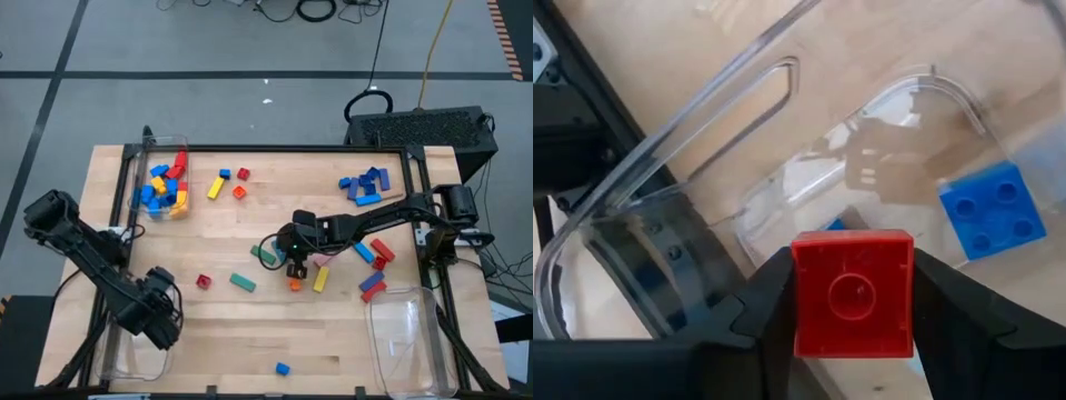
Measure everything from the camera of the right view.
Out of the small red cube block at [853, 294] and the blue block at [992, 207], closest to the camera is the small red cube block.
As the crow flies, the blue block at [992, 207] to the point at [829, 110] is 8.9 cm.
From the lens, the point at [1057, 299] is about 16.1 cm away.
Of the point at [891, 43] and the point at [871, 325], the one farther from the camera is the point at [891, 43].
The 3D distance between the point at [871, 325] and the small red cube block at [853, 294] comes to 0.9 cm.
